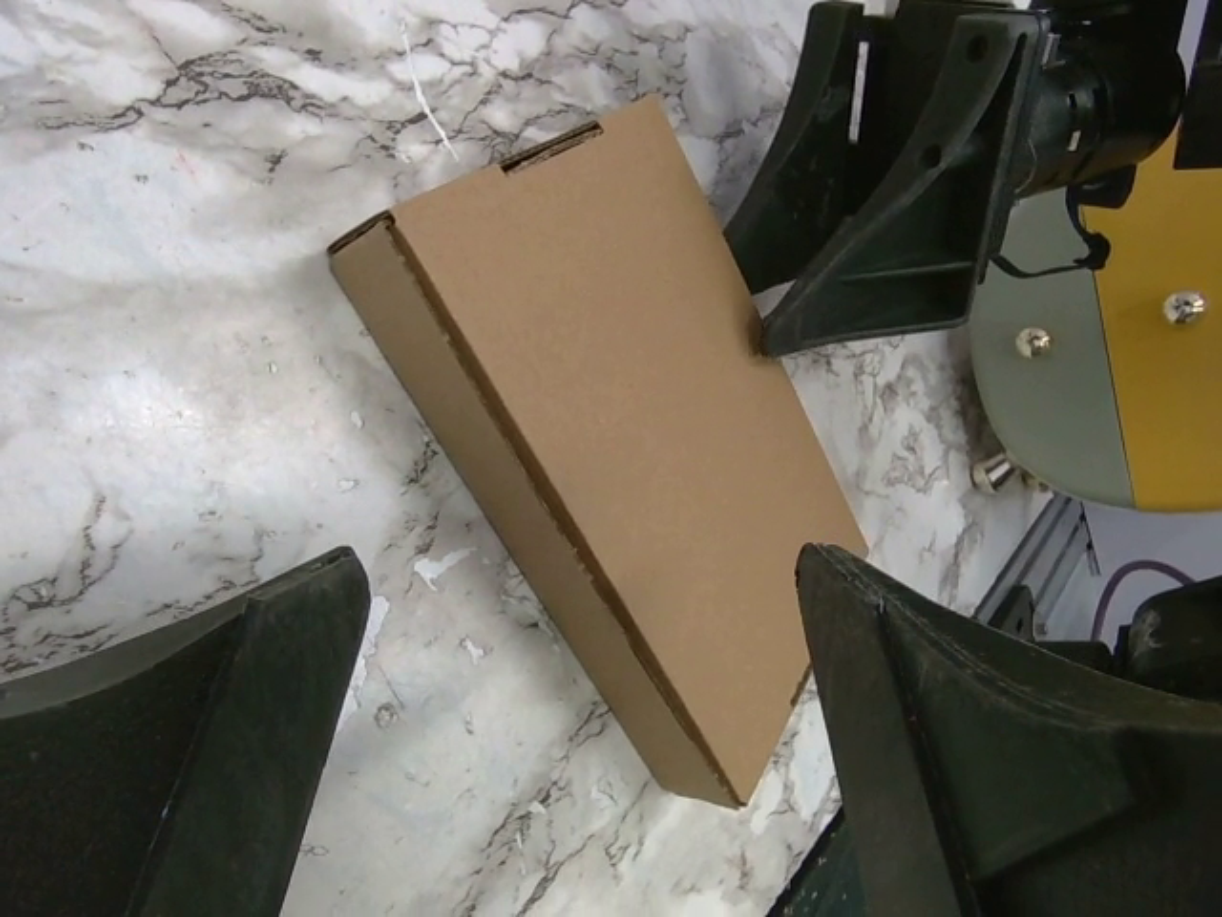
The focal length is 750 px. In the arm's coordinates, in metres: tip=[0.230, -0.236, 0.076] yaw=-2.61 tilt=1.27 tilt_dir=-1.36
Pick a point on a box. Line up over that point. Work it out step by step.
Box: pixel (554, 300)
Spot straight below the gripper: (405, 587)
Error right in the image: about 0.019 m
Error up in the image: about 0.076 m
Image right, in the arm's axes = (cos(yaw), sin(yaw)) = (cos(-2.61), sin(-2.61)) = (-0.862, -0.507)
Image up, in the arm's axes = (-sin(yaw), cos(yaw)) = (0.507, -0.862)
Move = error right * image right + error up * image up = 0.019 * (-0.862, -0.507) + 0.076 * (0.507, -0.862) = (0.022, -0.075) m
Target = tip + move = (0.230, -0.236) + (0.022, -0.075) = (0.252, -0.311) m
Length of the move = sqrt(0.022^2 + (-0.075)^2) = 0.078 m
Lined up already (within 0.02 m)? 0.078 >= 0.02, so no
